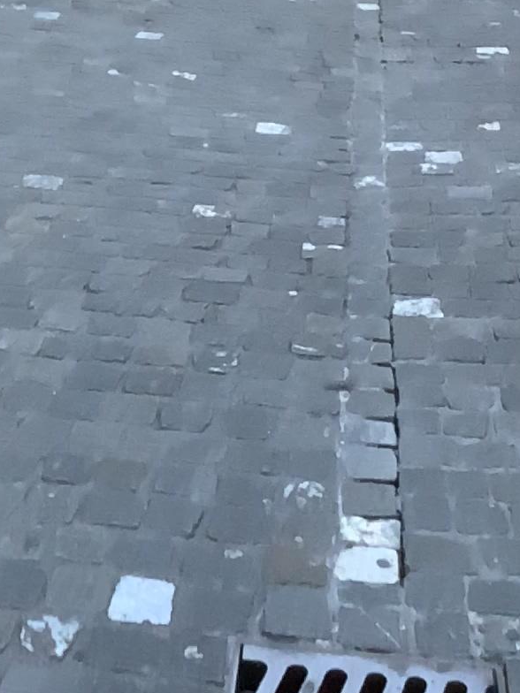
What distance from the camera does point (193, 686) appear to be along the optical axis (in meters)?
1.98

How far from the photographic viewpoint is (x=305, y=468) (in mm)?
2496

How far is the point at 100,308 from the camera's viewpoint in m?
3.01

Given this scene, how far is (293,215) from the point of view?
11.8 ft

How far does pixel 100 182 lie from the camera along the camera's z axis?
3.71 meters

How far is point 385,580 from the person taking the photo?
2214 millimetres

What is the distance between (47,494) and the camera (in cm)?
236

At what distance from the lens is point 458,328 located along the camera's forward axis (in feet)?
9.95
